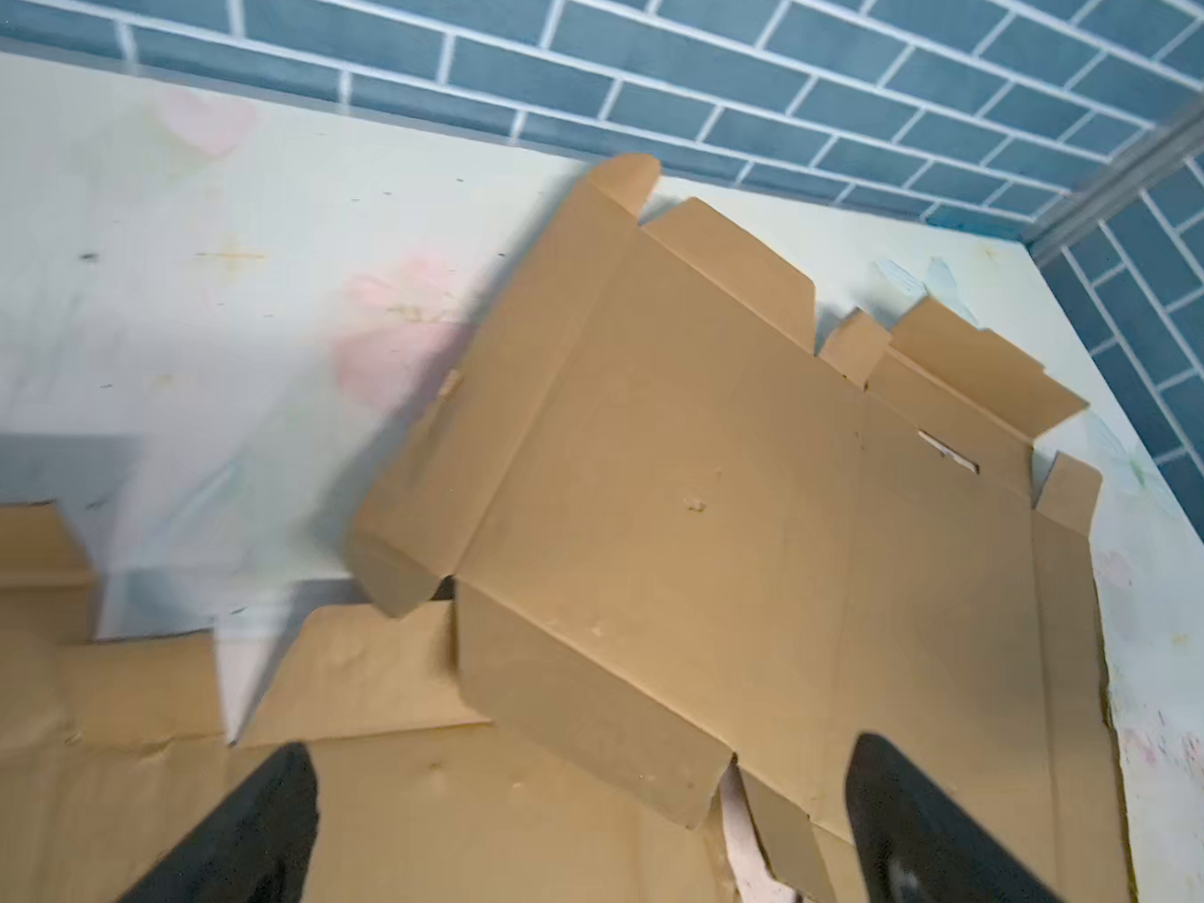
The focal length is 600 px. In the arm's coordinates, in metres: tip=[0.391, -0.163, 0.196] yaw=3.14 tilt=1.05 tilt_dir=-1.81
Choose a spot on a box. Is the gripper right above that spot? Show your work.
Box: at (54, 756)
Going straight down, the gripper lands at: (390, 792)
Gap right in the picture ≈ -0.115 m
Gap up in the picture ≈ 0.010 m
Picture right, in the arm's axes = (cos(yaw), sin(yaw)) = (cos(3.14), sin(3.14)) = (-1.000, 0.002)
Picture up, in the arm's axes = (-sin(yaw), cos(yaw)) = (-0.002, -1.000)
Move = gap right × picture right + gap up × picture up = -0.115 × (-1.000, 0.002) + 0.010 × (-0.002, -1.000) = (0.115, -0.010) m
Goal = tip + move = (0.391, -0.163) + (0.115, -0.010) = (0.506, -0.173) m
Distance to move = √(0.115² + (-0.010)²) = 0.115 m
Lined up (within 0.02 m)? 0.115 ≥ 0.02, so no
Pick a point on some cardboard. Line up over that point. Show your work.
Cardboard: at (756, 555)
Going straight down, the gripper lands at: (390, 792)
Gap right in the picture ≈ 0.193 m
Gap up in the picture ≈ 0.110 m
Picture right, in the arm's axes = (cos(yaw), sin(yaw)) = (cos(3.14), sin(3.14)) = (-1.000, 0.002)
Picture up, in the arm's axes = (-sin(yaw), cos(yaw)) = (-0.002, -1.000)
Move = gap right × picture right + gap up × picture up = 0.193 × (-1.000, 0.002) + 0.110 × (-0.002, -1.000) = (-0.193, -0.110) m
Goal = tip + move = (0.391, -0.163) + (-0.193, -0.110) = (0.198, -0.273) m
Distance to move = √((-0.193)² + (-0.110)²) = 0.222 m
Lined up before moving (within 0.02 m)? 0.222 ≥ 0.02, so no
